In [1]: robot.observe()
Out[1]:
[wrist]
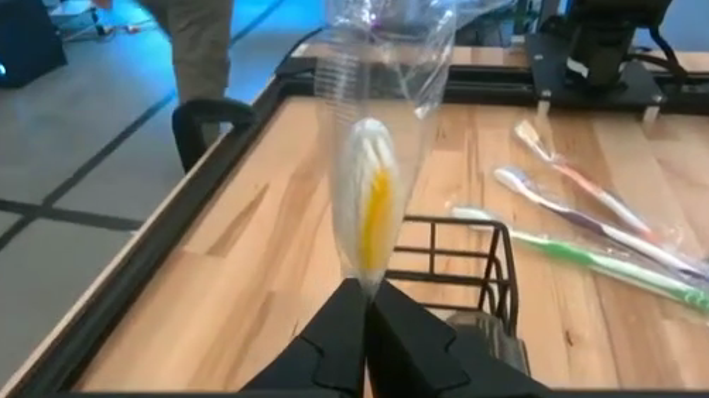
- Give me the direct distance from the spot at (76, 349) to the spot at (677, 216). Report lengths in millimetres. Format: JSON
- {"value_mm": 459}
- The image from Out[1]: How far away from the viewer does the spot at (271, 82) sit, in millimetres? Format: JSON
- {"value_mm": 591}
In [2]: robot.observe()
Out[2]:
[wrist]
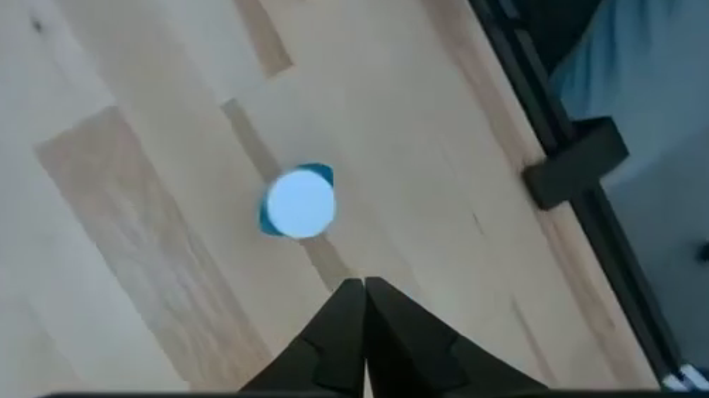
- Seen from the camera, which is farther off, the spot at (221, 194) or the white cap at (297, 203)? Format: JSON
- {"value": "spot at (221, 194)"}
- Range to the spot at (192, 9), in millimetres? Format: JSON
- {"value_mm": 225}
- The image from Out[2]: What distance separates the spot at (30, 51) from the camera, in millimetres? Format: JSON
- {"value_mm": 212}
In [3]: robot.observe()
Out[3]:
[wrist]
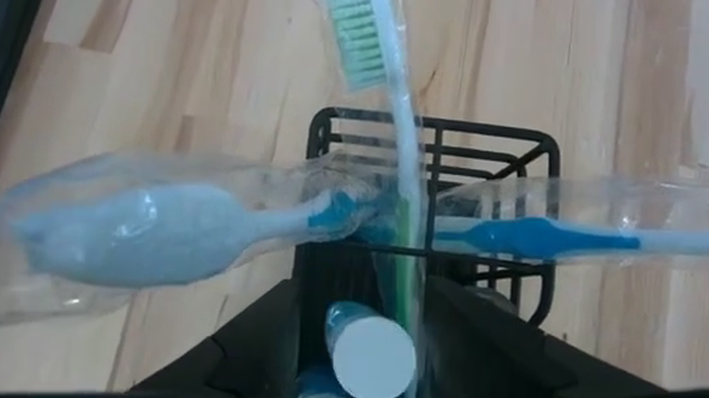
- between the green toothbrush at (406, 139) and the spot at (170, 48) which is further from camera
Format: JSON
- {"value": "spot at (170, 48)"}
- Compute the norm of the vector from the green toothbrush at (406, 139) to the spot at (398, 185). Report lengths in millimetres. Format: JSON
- {"value_mm": 14}
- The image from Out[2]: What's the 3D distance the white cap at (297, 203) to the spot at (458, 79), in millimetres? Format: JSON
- {"value_mm": 143}
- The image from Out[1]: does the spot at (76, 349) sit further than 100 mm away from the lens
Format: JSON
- {"value": true}
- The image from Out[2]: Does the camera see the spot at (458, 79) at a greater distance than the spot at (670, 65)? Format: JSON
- {"value": false}
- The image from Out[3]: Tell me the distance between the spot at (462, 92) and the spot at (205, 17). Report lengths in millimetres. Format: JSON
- {"value_mm": 146}
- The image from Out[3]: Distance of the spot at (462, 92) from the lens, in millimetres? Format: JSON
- {"value_mm": 250}
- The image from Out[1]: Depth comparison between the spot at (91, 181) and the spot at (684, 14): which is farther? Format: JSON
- {"value": "spot at (684, 14)"}
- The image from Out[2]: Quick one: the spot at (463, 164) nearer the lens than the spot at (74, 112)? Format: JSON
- {"value": false}
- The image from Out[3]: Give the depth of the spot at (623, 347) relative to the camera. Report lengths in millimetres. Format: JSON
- {"value_mm": 231}
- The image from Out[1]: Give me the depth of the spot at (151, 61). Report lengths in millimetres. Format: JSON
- {"value_mm": 3120}
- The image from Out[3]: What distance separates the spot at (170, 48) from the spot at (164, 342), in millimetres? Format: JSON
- {"value_mm": 154}
